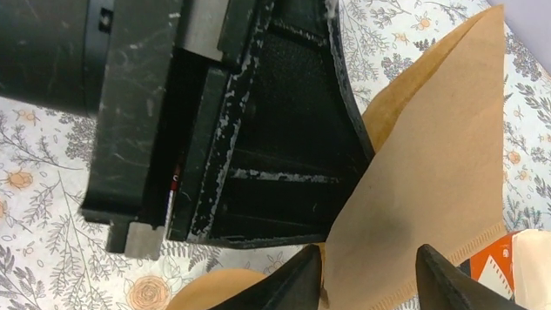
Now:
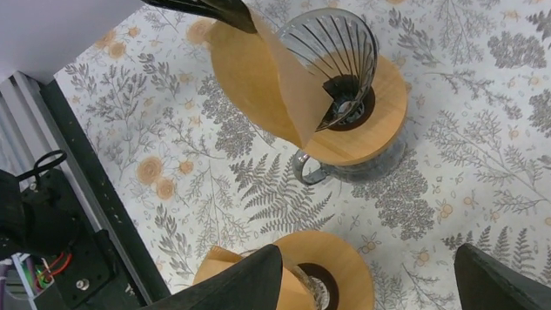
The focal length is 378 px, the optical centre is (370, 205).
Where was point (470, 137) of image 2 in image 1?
hidden
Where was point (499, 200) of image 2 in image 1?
hidden
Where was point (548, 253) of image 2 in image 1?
hidden
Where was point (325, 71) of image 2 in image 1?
hidden
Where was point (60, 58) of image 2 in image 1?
out of view
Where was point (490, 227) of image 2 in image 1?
hidden
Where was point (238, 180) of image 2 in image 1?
hidden
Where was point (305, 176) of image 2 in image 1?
hidden
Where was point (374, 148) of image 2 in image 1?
hidden
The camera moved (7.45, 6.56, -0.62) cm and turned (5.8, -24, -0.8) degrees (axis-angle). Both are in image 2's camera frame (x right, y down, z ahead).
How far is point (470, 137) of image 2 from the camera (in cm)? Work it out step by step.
In image 1: hidden, so can't triangulate
Depth ~ 44.2 cm
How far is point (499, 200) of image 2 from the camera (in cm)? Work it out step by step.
In image 1: hidden, so can't triangulate
Depth ~ 41.8 cm
